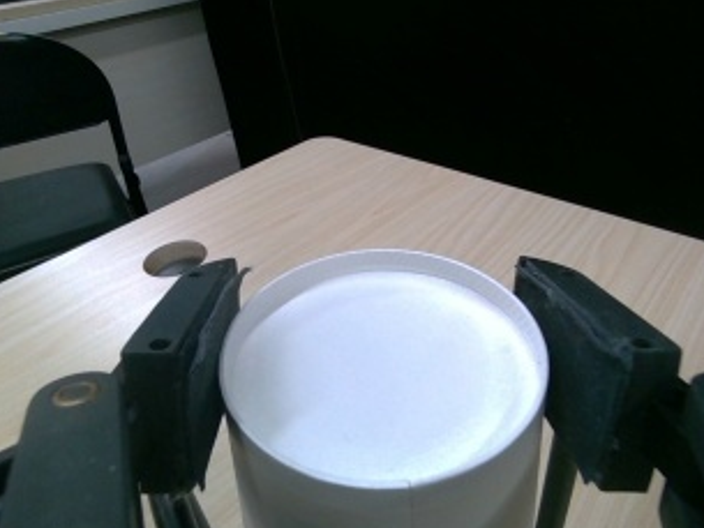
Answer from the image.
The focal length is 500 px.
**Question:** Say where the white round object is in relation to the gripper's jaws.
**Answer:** Between the two jaws

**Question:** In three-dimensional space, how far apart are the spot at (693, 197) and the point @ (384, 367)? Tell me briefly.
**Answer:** Approximately 103.9 centimeters.

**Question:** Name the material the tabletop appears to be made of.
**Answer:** Light wood or wood laminate

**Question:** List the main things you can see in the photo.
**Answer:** A white cylindrical object, two dark gripper jaws, a light table with a round hole, and a dark chair are in view.

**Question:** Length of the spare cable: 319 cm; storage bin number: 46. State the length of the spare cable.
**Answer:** 319 cm

